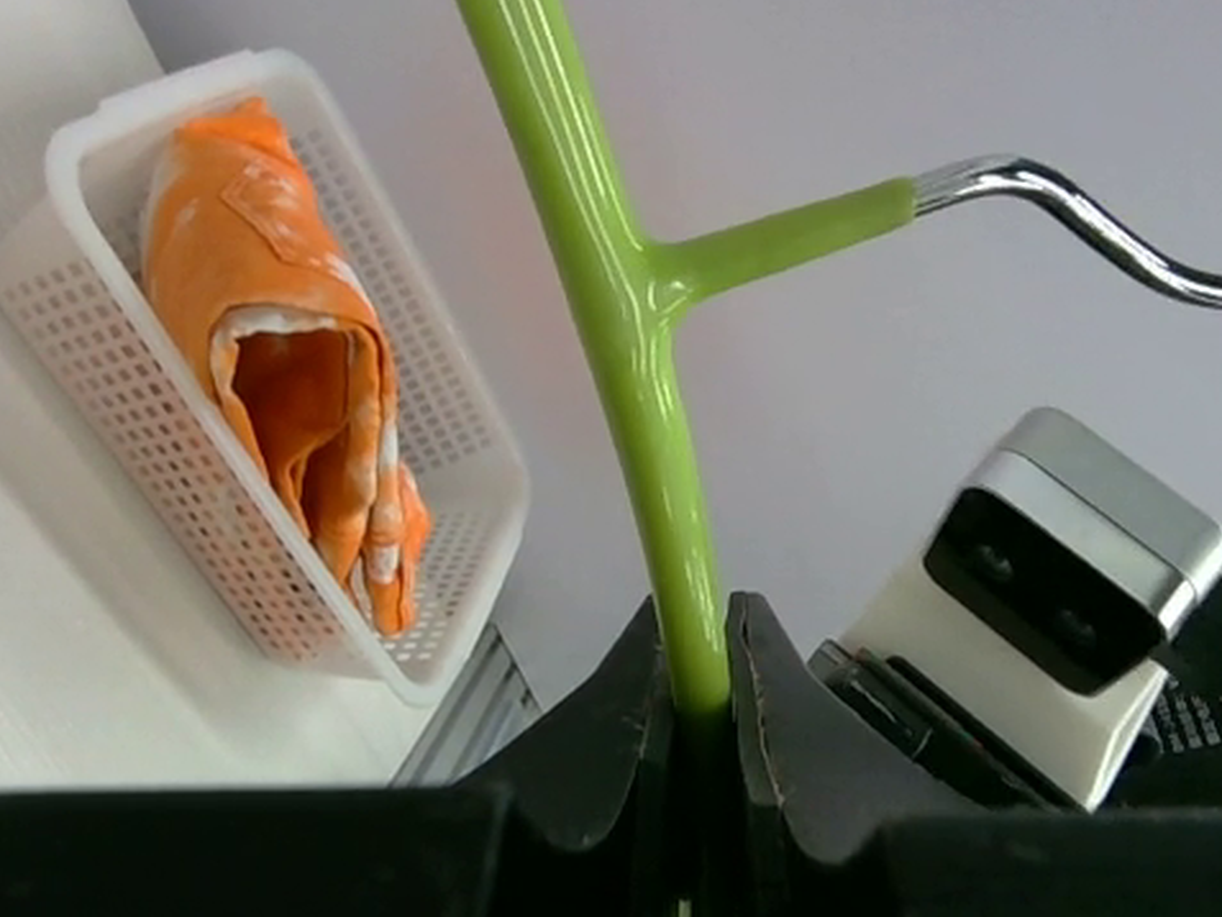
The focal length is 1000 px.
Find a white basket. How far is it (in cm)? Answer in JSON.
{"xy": [62, 270], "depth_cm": 45.3}
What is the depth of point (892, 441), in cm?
72.5
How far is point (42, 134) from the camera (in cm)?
54.6
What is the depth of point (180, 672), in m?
0.542
